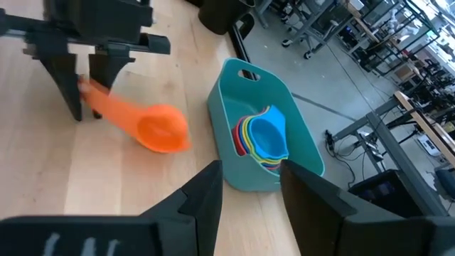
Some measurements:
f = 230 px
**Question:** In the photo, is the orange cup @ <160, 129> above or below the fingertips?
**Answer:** The orange cup @ <160, 129> appears above the fingertips in the photo.

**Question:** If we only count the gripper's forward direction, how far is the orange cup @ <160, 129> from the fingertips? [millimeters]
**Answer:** About 122 millimeters, forward only.

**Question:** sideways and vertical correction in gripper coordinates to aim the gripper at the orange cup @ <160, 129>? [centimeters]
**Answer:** The alignment correction needed for the orange cup @ <160, 129> in gripper coordinates is 8.0 centimeters left and 2.6 centimeters down.

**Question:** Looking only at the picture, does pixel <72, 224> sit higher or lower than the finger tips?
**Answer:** Pixel <72, 224> is lower in the picture.

